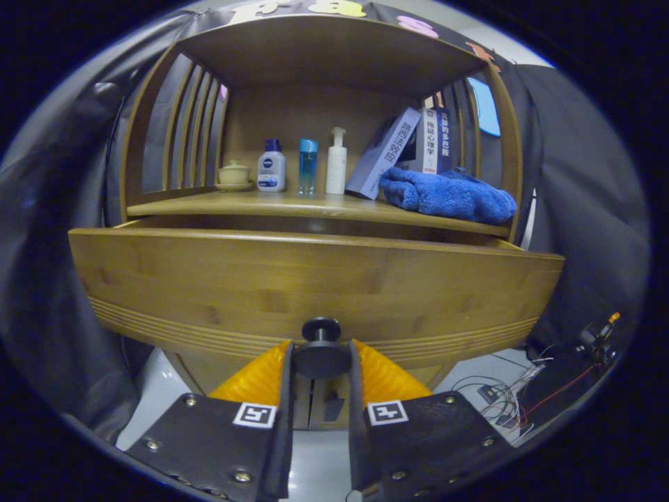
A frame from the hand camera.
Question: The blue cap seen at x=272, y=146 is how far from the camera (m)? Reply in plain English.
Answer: 0.435 metres, roughly.

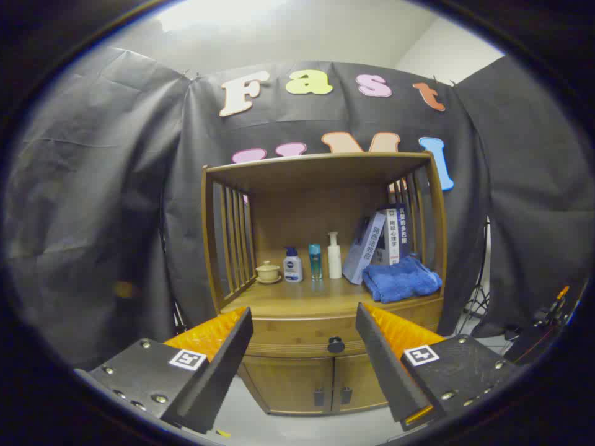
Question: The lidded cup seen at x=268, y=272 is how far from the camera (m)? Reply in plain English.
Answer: 0.653 metres, roughly.

